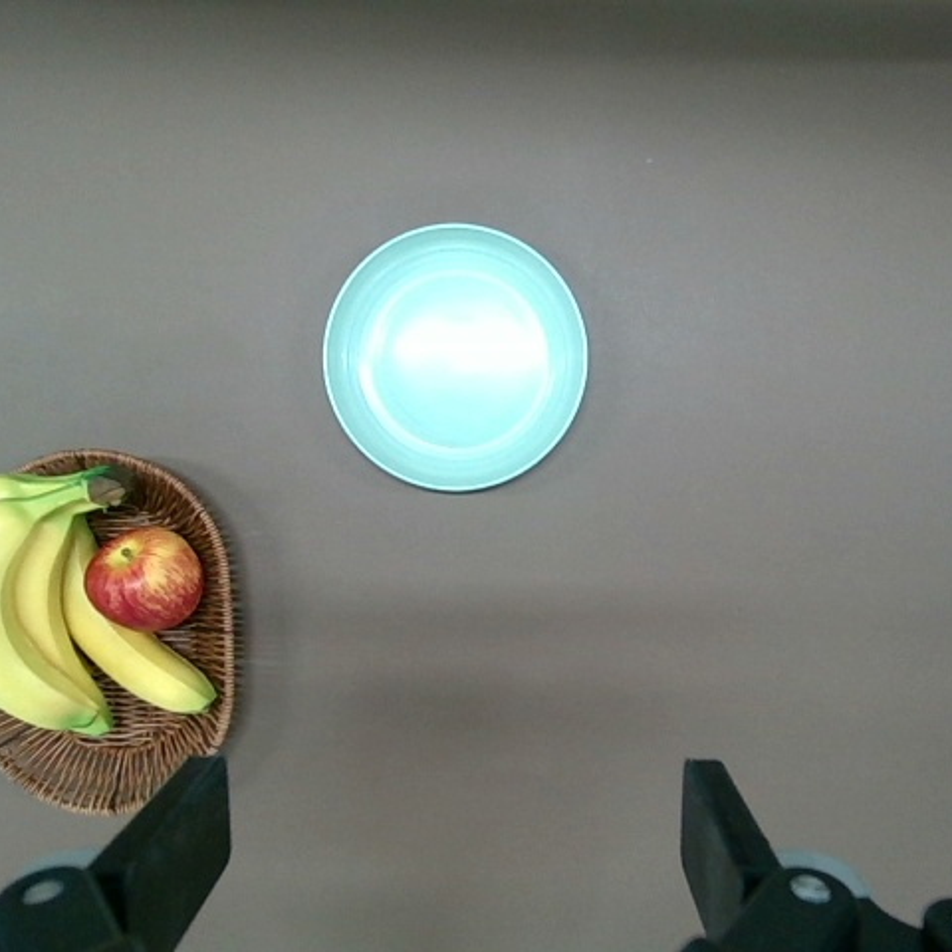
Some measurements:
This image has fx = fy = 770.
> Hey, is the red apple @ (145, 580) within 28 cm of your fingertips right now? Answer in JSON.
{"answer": false}
